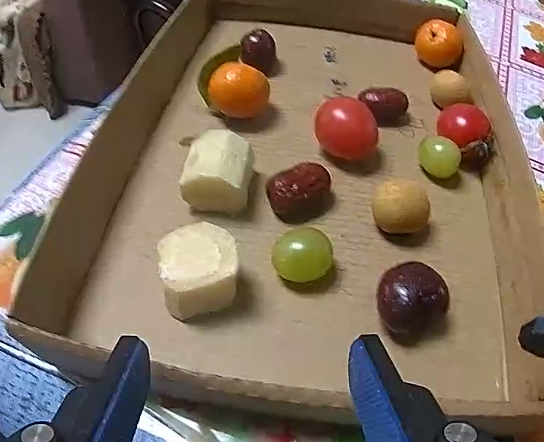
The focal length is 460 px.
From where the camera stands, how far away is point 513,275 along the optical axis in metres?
0.19

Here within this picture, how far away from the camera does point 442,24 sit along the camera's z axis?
0.962 feet

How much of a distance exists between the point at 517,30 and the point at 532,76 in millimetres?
80

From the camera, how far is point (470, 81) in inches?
10.99

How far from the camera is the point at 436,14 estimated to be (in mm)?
311

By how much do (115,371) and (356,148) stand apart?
0.545 feet

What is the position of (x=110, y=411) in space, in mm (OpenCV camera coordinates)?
(-32, 38, 82)

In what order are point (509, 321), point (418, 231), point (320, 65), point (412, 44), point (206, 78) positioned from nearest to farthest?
point (509, 321), point (418, 231), point (206, 78), point (320, 65), point (412, 44)

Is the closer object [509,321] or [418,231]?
[509,321]

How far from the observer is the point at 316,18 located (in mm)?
334

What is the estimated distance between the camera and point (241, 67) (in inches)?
9.51

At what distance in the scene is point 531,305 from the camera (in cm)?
16.8

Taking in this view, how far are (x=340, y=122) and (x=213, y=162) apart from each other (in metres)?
0.07

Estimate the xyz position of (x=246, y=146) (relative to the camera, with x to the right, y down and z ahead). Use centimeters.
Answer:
(-1.2, -3.6, 21.6)

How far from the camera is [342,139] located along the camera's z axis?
8.78 inches

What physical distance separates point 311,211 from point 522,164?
0.360 ft

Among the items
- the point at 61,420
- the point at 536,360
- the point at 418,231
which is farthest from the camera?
the point at 418,231

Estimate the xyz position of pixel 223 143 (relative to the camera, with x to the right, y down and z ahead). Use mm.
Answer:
(-22, -36, 209)

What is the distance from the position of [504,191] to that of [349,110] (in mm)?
91

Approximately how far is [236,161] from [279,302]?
6.7 cm

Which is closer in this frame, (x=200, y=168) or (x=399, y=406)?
(x=399, y=406)

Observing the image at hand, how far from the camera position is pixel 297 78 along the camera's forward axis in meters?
0.29

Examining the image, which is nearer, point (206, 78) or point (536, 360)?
point (536, 360)
